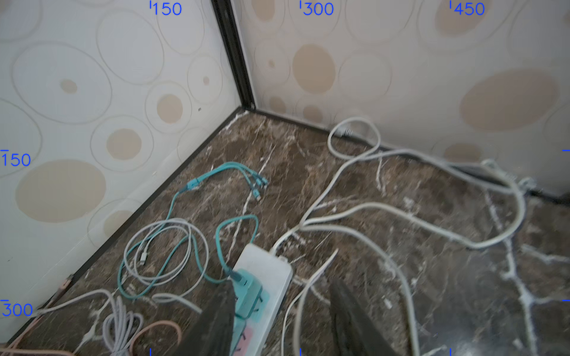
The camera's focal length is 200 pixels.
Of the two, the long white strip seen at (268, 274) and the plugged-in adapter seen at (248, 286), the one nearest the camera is the plugged-in adapter.
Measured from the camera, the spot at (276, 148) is 45.5 cm away.
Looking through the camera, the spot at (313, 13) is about 36.9 cm away.
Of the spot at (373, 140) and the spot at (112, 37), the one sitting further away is the spot at (373, 140).
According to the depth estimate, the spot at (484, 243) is 29.0 cm from the camera.
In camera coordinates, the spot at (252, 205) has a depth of 38.1 cm.
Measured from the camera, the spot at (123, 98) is 35.4 cm away.
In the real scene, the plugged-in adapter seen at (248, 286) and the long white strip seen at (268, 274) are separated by 5.2 cm, point to point.
